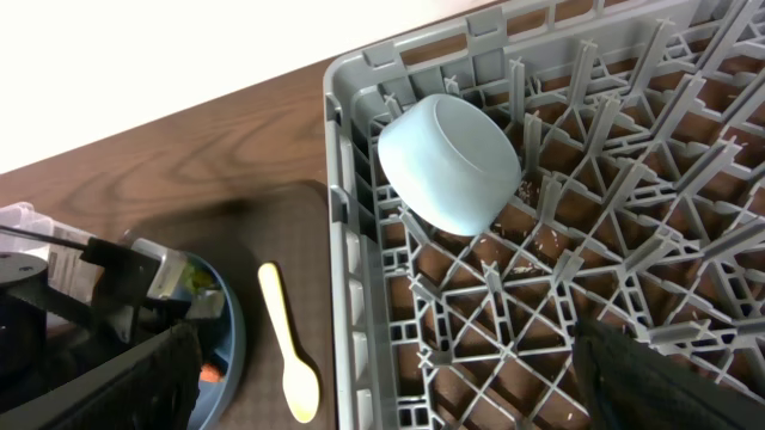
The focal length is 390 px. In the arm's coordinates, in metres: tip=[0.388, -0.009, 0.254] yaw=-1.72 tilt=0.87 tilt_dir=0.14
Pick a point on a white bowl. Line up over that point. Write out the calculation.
White bowl: at (450, 163)
Where the gripper would land: (478, 369)
Error right in the image ≈ -0.001 m
Error up in the image ≈ 0.138 m
Image right, in the arm's axes = (cos(yaw), sin(yaw)) = (cos(-1.72), sin(-1.72)) = (-0.149, -0.989)
Image up, in the arm's axes = (-sin(yaw), cos(yaw)) = (0.989, -0.149)
Move = error right · image right + error up · image up = -0.001 · (-0.149, -0.989) + 0.138 · (0.989, -0.149) = (0.137, -0.020) m
Goal = tip + move = (0.388, -0.009) + (0.137, -0.020) = (0.525, -0.029) m
Distance to move = √(0.137² + (-0.020)²) = 0.138 m
Already lined up (within 0.02 m)? 0.138 ≥ 0.02, so no
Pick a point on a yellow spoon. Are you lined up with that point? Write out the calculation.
Yellow spoon: at (299, 380)
Where the gripper would land: (478, 369)
Error right in the image ≈ -0.162 m
Error up in the image ≈ -0.010 m
Image right, in the arm's axes = (cos(yaw), sin(yaw)) = (cos(-1.72), sin(-1.72)) = (-0.149, -0.989)
Image up, in the arm's axes = (-sin(yaw), cos(yaw)) = (0.989, -0.149)
Move = error right · image right + error up · image up = -0.162 · (-0.149, -0.989) + (-0.010) · (0.989, -0.149) = (0.014, 0.162) m
Goal = tip + move = (0.388, -0.009) + (0.014, 0.162) = (0.402, 0.153) m
Distance to move = √(0.014² + 0.162²) = 0.163 m
Lined up (within 0.02 m)? 0.163 ≥ 0.02, so no
